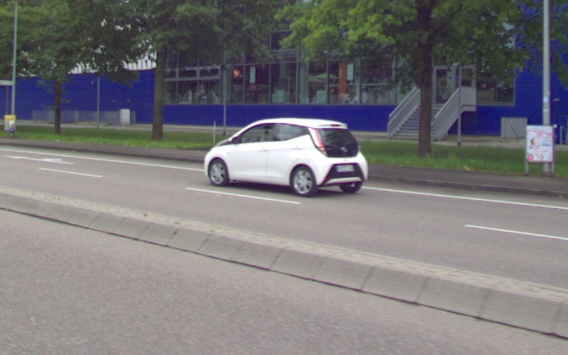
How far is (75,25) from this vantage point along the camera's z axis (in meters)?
34.6

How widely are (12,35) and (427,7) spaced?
25.3 meters

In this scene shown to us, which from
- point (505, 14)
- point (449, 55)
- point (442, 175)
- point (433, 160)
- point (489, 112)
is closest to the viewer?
point (442, 175)

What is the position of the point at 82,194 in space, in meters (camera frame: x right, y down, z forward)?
(-3.54, 0.28, 11.64)

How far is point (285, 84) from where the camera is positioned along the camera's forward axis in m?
66.5

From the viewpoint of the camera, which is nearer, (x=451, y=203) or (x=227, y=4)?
(x=451, y=203)

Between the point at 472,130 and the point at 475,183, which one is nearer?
the point at 475,183

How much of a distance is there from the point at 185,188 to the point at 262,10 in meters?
20.9

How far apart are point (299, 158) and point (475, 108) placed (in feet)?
87.8

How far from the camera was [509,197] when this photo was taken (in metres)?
13.5

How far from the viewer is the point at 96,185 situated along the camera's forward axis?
1338cm

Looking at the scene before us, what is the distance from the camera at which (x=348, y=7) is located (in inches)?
798

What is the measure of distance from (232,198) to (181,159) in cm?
1087

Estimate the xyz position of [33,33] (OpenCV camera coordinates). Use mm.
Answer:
(-14538, -8123, 37289)

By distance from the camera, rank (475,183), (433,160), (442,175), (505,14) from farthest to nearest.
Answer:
(505,14) > (433,160) > (442,175) > (475,183)

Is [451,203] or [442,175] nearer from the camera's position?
[451,203]

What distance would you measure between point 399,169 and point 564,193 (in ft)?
12.8

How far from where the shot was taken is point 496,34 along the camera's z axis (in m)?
24.4

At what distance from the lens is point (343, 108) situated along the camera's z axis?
42.7 m

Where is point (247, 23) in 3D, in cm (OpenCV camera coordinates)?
(-169, -694, 2981)

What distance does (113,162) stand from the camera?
21.3 metres

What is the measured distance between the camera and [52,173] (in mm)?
16047

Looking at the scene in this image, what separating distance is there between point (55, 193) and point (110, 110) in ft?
168
